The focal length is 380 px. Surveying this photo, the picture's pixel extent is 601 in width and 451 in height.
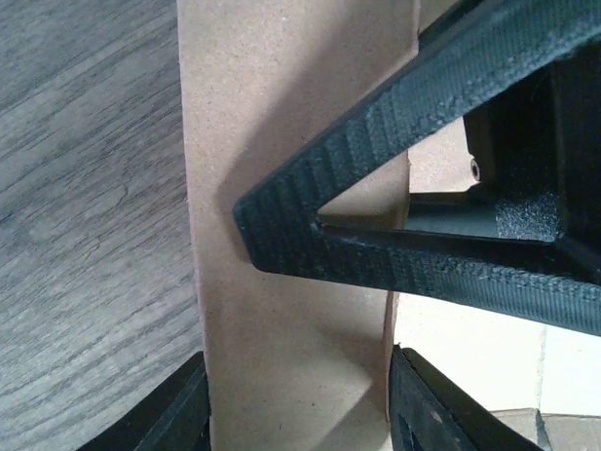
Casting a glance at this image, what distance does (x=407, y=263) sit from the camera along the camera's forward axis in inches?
2.61

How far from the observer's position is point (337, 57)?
0.07m

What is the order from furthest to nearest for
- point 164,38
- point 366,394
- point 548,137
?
point 164,38, point 366,394, point 548,137

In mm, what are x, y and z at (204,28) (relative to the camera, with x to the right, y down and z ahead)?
(-18, -37, 72)

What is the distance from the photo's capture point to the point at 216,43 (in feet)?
0.24

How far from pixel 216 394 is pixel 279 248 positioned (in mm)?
40

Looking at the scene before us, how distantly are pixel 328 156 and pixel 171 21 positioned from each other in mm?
138

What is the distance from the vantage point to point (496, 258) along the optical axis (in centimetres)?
6.5

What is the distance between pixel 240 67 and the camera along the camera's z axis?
2.92 inches

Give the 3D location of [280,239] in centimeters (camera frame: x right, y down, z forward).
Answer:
(-0.4, 0.3, 7.2)

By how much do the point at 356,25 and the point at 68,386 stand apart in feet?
0.64

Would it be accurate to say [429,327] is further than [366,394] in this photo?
Yes

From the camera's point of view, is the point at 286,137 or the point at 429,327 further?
the point at 429,327

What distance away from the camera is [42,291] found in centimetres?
17.0

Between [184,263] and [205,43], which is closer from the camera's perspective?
[205,43]

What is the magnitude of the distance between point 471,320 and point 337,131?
0.494ft

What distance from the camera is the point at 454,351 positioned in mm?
180

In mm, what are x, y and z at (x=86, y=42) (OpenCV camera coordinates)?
(-90, -77, 161)

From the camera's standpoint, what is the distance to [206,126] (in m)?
0.08

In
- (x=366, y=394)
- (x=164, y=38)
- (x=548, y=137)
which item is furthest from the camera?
(x=164, y=38)

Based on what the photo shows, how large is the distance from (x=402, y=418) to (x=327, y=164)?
0.06 meters

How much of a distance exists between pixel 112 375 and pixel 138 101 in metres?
0.13

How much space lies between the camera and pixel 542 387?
190 millimetres
